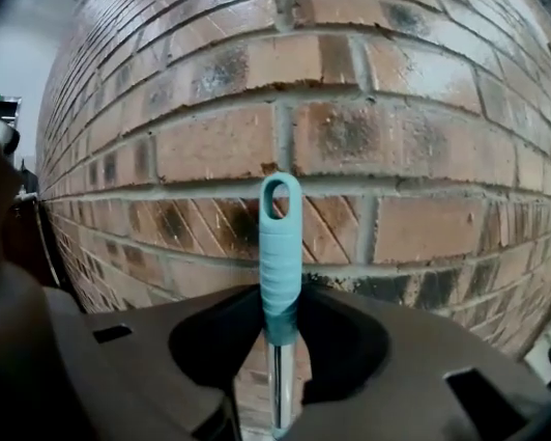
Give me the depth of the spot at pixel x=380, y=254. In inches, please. around 4.0 inches
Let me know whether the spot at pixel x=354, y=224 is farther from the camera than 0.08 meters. yes
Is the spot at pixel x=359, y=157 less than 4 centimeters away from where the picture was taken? no
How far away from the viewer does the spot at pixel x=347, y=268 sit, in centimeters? around 11.1 centimeters
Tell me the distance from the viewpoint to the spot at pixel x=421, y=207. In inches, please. around 3.2 inches
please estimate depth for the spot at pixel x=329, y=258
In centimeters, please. around 11.2 centimeters
